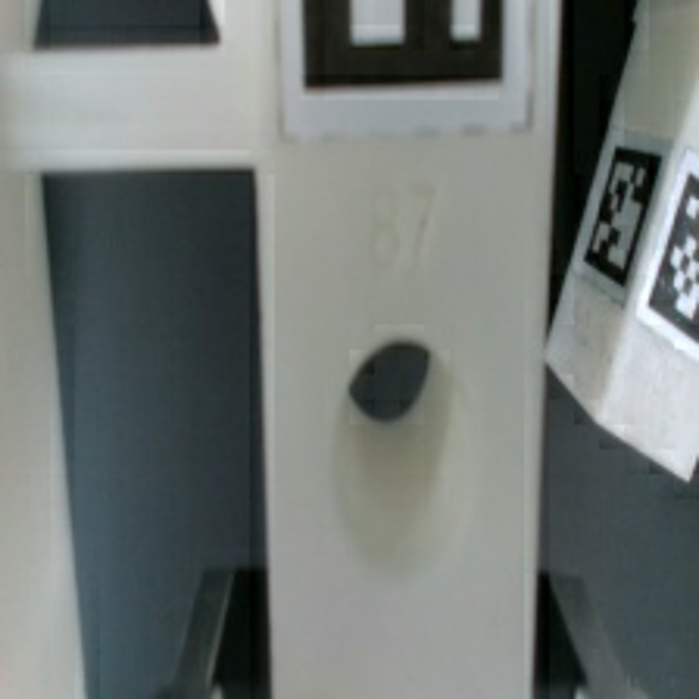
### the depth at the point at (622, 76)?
5.8 inches

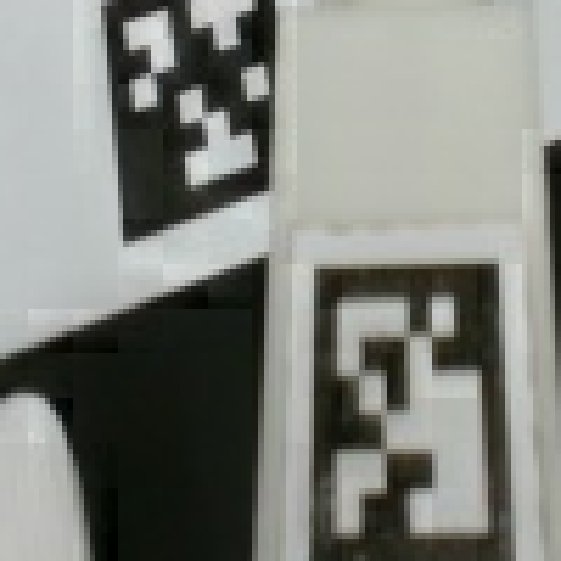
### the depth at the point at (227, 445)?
8.4 inches

